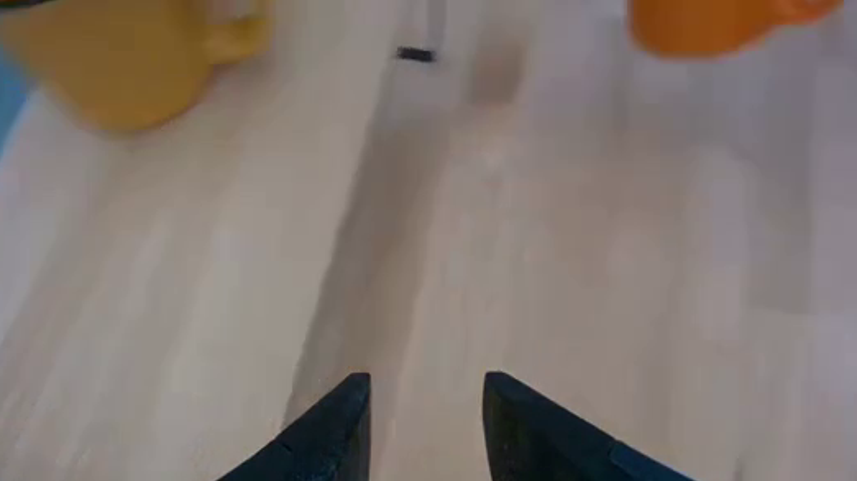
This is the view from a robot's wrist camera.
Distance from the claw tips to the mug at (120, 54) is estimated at 225 mm.
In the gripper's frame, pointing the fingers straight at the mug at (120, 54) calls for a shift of 128 mm to the left and 78 mm up.
